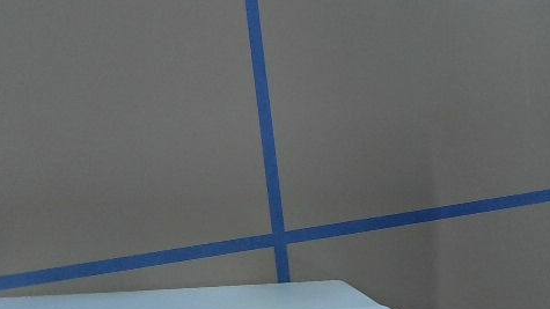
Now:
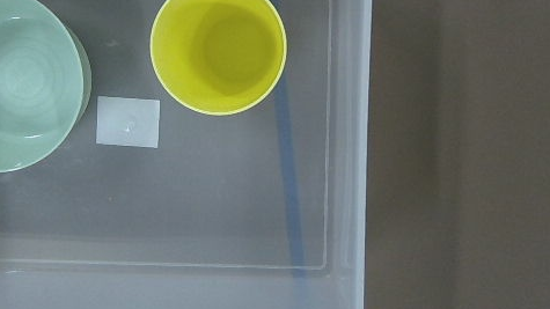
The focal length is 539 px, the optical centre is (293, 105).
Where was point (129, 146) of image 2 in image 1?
out of view
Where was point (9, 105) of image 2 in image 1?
out of view
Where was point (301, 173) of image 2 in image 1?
out of view
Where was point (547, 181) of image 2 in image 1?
out of view
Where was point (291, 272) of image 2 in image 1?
out of view
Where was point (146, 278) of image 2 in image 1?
out of view
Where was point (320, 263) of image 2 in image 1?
out of view
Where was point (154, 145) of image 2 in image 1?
out of view
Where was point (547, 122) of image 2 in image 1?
out of view
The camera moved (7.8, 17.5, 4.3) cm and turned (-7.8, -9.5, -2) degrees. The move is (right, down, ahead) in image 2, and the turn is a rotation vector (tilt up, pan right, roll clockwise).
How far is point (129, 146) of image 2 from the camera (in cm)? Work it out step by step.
Match in image 1: out of view, so can't triangulate
Depth by eye ~ 39.4 cm
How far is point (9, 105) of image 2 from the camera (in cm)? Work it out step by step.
Match in image 1: out of view, so can't triangulate
Depth by eye ~ 39.2 cm
